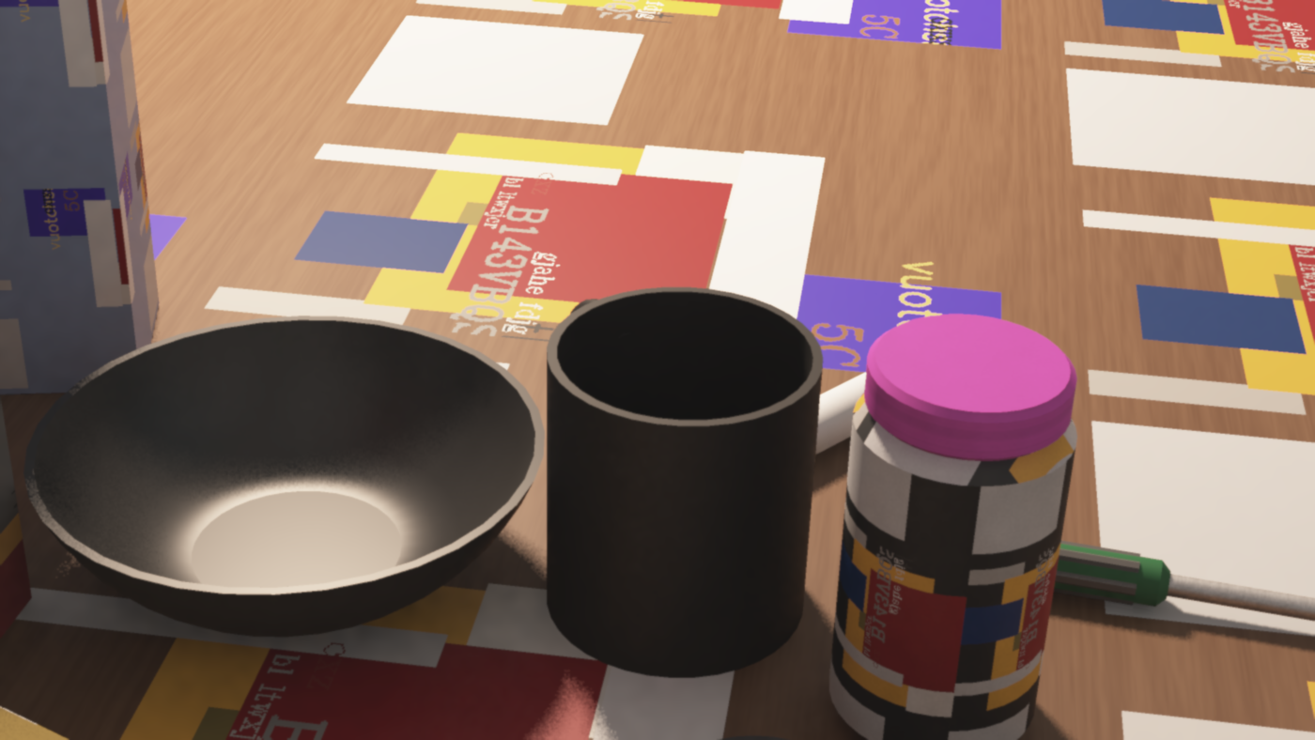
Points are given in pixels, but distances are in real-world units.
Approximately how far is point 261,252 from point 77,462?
0.691 ft

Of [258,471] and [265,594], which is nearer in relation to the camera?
[265,594]

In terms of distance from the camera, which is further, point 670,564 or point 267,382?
point 267,382

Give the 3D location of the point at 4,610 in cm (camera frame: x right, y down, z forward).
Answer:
(-19.9, 7.3, 62.9)

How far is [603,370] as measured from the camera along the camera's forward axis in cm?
65.0

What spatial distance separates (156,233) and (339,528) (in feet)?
0.789

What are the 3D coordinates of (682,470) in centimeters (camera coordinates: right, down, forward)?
(0.7, 2.9, 58.5)

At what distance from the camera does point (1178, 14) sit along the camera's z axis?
112.2 centimetres

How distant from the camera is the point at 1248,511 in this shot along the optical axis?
70.9 centimetres

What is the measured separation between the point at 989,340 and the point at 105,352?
13.48 inches

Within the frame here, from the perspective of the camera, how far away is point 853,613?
1.905 feet

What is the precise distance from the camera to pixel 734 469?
588mm

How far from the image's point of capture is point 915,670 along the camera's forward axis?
1.876 feet

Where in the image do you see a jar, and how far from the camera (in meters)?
[951,530], 0.546 meters

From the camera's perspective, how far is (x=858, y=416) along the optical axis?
564mm

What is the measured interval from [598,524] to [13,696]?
0.180 m

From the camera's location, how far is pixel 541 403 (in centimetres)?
75.7

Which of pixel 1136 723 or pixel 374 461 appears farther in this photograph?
pixel 374 461
